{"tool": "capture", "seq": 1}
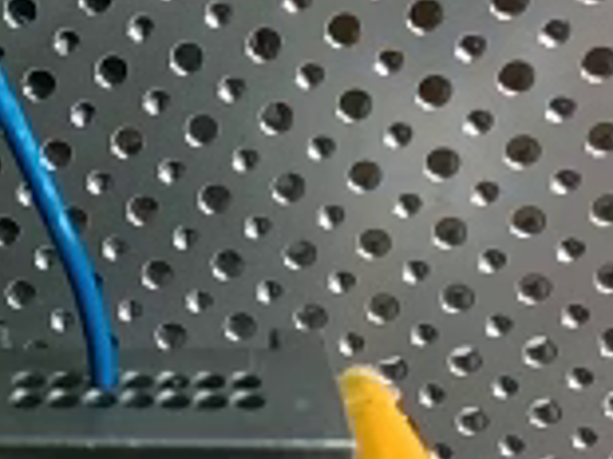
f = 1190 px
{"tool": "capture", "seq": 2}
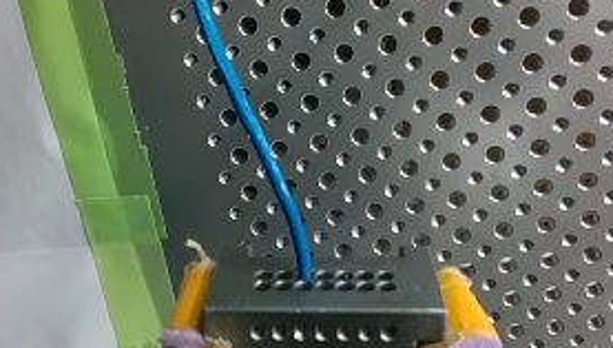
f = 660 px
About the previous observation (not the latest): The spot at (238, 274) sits 33 cm from the camera.
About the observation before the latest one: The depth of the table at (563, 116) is 31 cm.
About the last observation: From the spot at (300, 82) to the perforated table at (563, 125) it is 12 cm.
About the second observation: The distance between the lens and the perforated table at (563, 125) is 30 cm.
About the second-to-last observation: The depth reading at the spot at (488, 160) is 32 cm.
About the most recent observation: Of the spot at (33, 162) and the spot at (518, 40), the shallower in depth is the spot at (518, 40).
